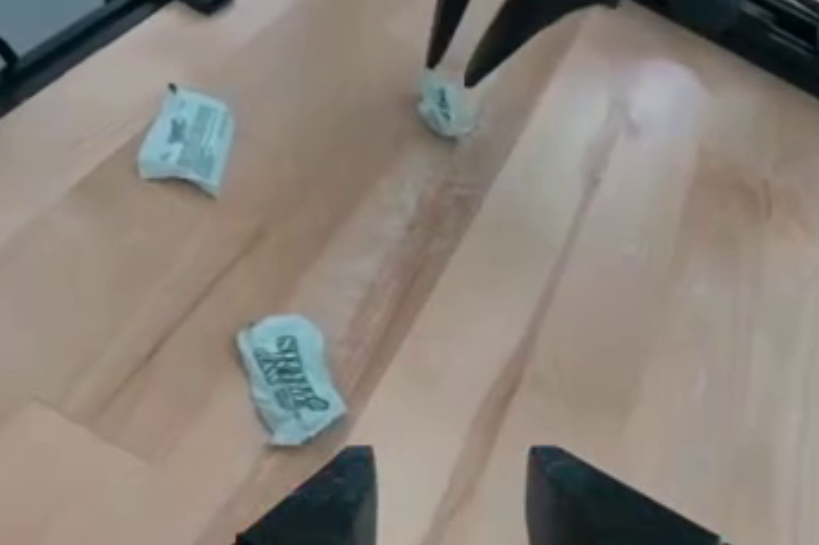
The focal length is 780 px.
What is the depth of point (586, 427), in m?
0.29
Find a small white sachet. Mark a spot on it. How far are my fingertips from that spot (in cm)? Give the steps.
Where the fingertips would meet: at (450, 480), depth ≈ 10.9 cm
Small white sachet: at (186, 146), depth ≈ 31.7 cm
Forward = object depth − fingertip depth = 31.7 − 10.9 = 20.8 cm
Right of the fingertips ≈ -8.8 cm
Down from the fingertips ≈ -10.2 cm
Total distance = √(forward² + right² + down²) = √(20.8² + (-8.8)² + (-10.2)²) = 24.8 cm
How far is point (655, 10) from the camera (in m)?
0.51
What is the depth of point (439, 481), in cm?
26.2
